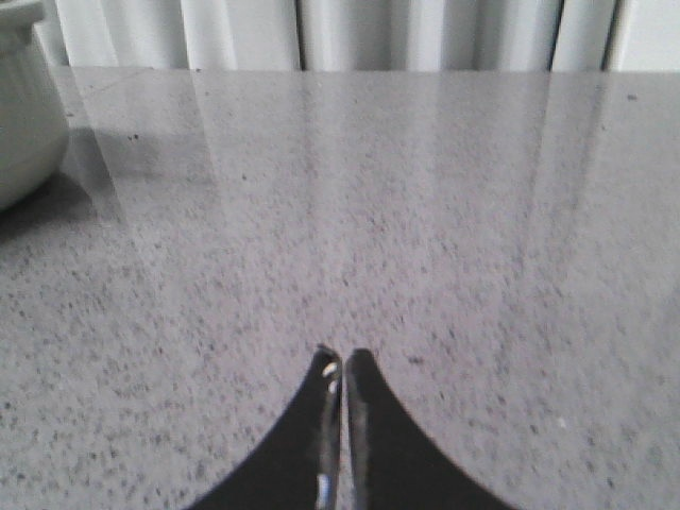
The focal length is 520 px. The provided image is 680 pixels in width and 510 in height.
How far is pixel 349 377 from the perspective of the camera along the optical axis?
9.7 centimetres

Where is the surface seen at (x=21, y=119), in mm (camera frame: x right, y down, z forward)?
(-191, -74, 311)

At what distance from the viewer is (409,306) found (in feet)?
0.785

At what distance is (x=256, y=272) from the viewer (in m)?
0.269

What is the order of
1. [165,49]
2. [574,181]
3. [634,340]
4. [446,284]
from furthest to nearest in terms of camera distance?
[165,49], [574,181], [446,284], [634,340]

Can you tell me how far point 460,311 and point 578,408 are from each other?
0.064 meters

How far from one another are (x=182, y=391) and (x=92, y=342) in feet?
0.184

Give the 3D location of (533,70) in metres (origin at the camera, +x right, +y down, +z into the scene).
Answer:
(0.226, -0.206, 0.623)

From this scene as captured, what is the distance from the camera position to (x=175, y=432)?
0.604ft

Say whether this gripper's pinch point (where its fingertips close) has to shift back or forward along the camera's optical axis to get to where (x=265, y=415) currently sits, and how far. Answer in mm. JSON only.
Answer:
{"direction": "forward", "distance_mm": 72}

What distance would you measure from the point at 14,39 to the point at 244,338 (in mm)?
204

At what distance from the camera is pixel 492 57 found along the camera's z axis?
0.637 m

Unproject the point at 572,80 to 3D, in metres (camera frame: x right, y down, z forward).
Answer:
(0.246, -0.177, 0.566)

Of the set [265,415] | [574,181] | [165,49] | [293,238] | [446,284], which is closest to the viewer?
[265,415]

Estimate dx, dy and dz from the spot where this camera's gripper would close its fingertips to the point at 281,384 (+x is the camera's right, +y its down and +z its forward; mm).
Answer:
(-25, 22, 85)

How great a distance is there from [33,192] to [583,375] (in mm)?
359

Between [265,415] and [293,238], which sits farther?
[293,238]

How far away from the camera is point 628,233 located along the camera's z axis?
28.8 centimetres

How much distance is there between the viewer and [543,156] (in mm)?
387

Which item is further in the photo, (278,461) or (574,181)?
(574,181)

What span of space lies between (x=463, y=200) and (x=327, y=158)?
0.120 meters

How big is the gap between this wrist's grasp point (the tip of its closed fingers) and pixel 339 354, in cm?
9.7

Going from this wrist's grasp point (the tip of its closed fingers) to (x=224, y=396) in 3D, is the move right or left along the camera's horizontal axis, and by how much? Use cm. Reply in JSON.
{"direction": "left", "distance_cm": 4.6}

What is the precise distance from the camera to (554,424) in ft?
0.593

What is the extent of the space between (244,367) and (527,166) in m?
0.258

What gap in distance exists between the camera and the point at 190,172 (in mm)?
388

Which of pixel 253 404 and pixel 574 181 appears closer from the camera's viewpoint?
pixel 253 404
